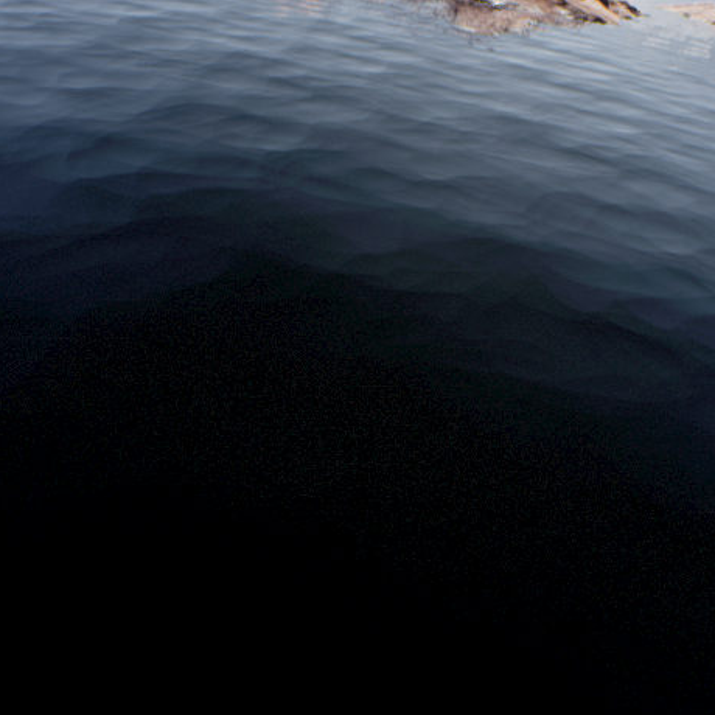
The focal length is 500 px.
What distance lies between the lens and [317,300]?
53.8 feet

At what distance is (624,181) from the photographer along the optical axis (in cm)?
3001

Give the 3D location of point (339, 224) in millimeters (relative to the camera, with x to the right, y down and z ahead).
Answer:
(-708, -5308, 20661)

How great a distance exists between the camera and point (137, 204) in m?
19.5

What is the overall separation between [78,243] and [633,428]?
18229 millimetres

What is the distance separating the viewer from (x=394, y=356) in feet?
48.4

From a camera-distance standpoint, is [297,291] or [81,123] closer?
[297,291]

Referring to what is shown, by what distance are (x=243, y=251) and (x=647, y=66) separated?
70.5m

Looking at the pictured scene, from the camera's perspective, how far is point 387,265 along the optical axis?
18.7 m

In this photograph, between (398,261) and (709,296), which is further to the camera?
(709,296)

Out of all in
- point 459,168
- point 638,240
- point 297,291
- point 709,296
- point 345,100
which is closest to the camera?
point 297,291

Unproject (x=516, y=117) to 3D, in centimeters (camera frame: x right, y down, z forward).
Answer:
(1145, -1708, 3696)

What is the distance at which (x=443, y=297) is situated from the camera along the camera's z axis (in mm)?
17591

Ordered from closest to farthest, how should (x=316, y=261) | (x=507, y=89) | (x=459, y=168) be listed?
(x=316, y=261) < (x=459, y=168) < (x=507, y=89)

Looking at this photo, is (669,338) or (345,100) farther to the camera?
(345,100)

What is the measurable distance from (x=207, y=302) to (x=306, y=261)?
13.7 feet

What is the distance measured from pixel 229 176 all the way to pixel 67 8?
31.8 meters

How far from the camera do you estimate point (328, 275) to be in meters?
17.6

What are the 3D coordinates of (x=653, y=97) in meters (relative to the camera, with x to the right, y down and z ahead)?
(29.25, -25.50, 50.73)

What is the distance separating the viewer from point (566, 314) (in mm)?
17836

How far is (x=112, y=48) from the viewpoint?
35.0 meters

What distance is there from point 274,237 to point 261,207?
2.38 meters

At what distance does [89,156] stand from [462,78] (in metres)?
33.5
